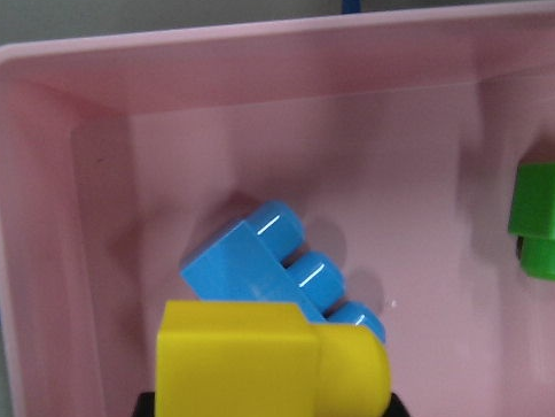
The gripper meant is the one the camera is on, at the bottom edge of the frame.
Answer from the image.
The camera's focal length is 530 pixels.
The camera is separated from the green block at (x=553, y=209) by 26.1cm.
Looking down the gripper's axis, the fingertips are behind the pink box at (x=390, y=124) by 13.2cm.
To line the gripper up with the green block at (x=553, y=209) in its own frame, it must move 5.3cm up.
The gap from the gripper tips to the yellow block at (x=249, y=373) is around 4.7cm.
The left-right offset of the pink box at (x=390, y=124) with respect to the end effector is 7.0cm to the right.
